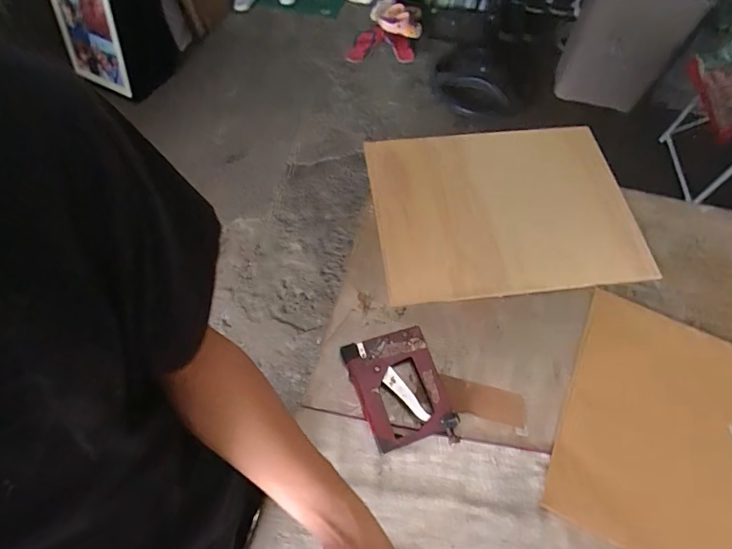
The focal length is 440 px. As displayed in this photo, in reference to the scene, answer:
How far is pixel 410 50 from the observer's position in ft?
7.354

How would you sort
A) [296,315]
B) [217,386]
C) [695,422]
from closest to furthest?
[217,386], [695,422], [296,315]

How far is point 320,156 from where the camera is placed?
1.829m

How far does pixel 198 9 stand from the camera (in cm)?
218.2

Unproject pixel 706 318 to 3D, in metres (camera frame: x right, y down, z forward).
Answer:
(0.566, 0.074, 0.734)

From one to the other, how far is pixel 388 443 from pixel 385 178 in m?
0.495

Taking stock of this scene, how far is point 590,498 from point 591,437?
8.0cm

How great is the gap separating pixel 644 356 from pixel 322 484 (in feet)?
1.698

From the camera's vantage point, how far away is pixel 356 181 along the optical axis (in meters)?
1.727

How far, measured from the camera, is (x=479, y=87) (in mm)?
1957

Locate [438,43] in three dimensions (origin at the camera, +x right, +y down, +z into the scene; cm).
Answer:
(34.9, -112.1, 214.1)

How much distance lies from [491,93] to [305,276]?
47.32 inches

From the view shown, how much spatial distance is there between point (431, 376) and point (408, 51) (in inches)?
80.80

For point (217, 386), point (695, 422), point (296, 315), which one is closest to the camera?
point (217, 386)

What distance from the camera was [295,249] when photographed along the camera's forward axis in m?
1.613

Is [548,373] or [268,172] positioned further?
[268,172]

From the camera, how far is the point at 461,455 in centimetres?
61.3

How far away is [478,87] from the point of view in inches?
77.02

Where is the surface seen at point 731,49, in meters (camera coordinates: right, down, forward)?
(0.833, -0.512, 1.004)

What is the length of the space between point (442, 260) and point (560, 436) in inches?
14.55

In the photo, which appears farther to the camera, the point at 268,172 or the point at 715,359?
the point at 268,172

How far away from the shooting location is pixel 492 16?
1974mm

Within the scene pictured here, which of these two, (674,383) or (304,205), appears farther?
(304,205)
